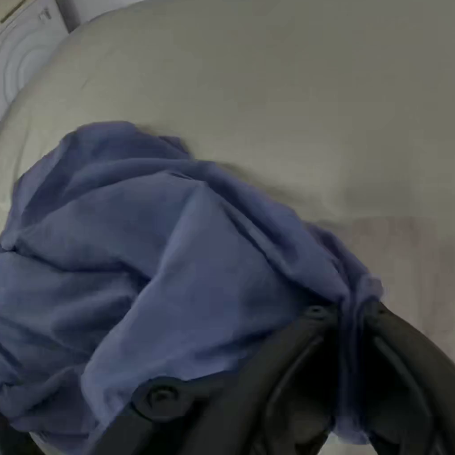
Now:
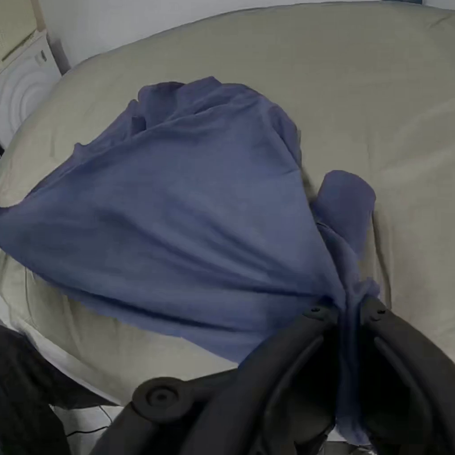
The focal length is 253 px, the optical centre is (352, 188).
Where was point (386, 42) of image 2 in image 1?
out of view
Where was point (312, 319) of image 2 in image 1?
on the gripper
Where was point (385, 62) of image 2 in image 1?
out of view
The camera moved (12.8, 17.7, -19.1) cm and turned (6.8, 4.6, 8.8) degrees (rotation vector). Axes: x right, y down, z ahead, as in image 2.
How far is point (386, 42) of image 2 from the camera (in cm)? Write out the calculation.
In image 1: out of view, so can't triangulate
Depth ≈ 49.7 cm
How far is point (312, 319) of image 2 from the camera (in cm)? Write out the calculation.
In image 1: it moves with the camera, so can't triangulate
Depth ≈ 8.8 cm
